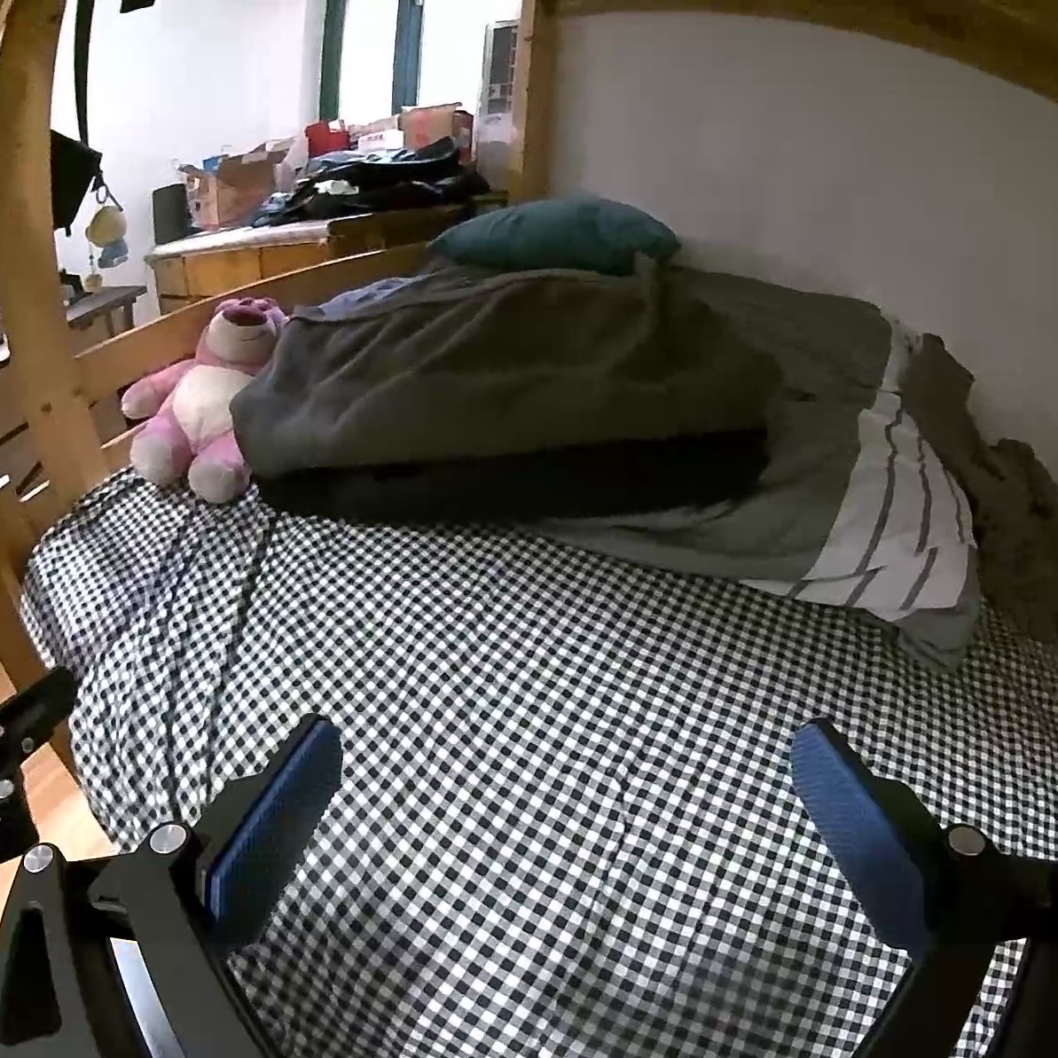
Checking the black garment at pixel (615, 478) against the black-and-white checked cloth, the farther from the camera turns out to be the black garment.
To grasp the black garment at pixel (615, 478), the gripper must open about 6 cm.
